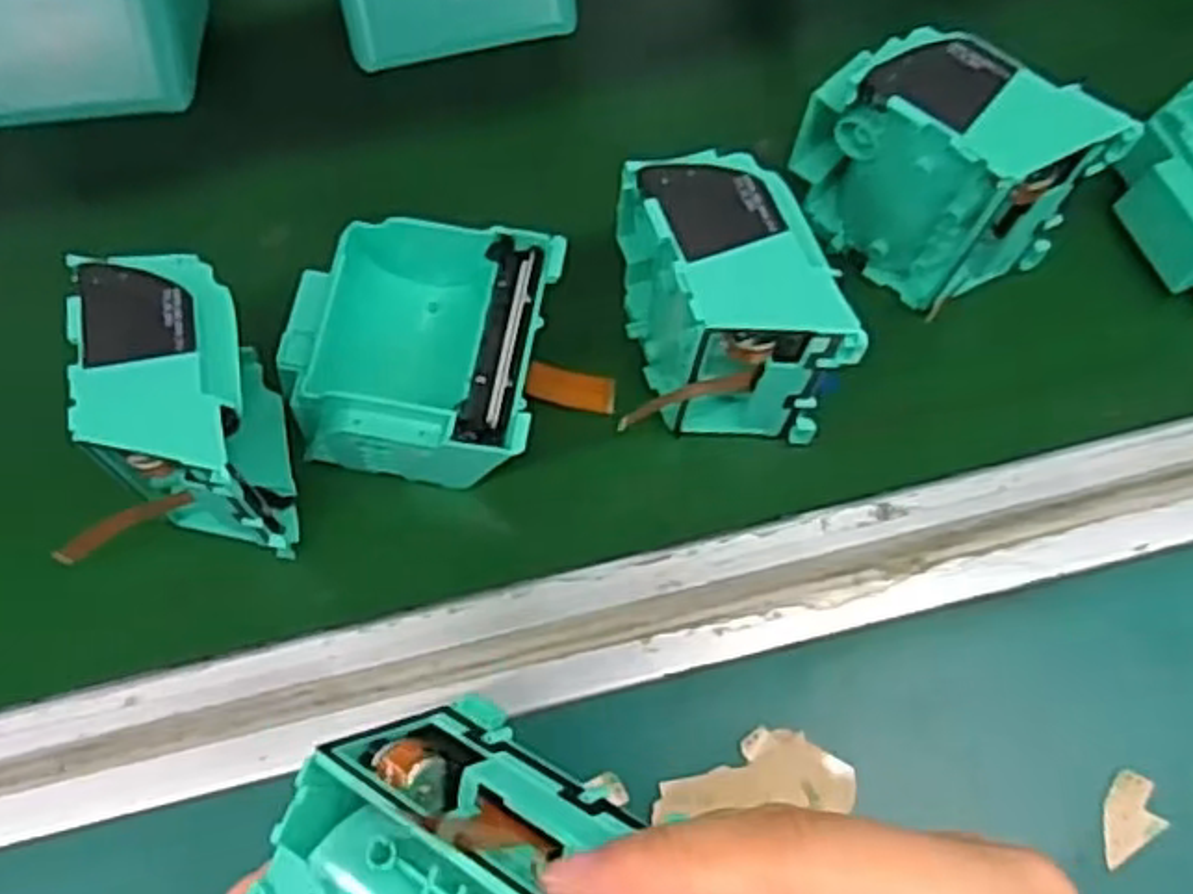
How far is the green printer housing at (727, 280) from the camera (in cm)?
32.8
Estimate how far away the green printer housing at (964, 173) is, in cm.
33.9
